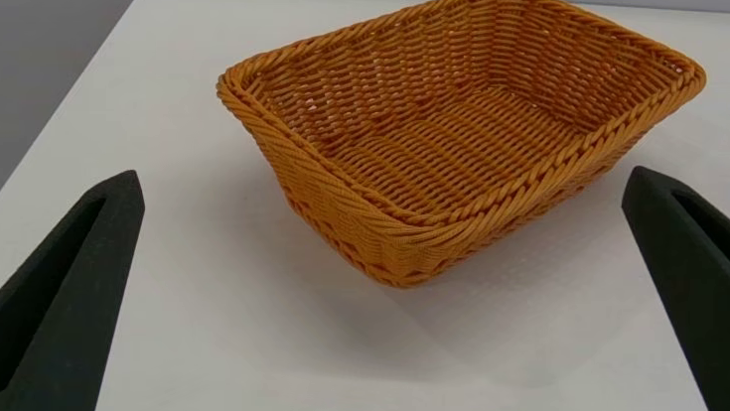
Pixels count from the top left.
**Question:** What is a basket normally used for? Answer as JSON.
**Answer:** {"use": "holding or carrying items"}

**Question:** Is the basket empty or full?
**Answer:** Empty

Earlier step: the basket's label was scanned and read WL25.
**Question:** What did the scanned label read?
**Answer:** The scanned label read WL25.

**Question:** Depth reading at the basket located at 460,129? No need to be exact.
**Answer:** 52 centimeters

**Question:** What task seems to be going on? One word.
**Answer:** Grasping

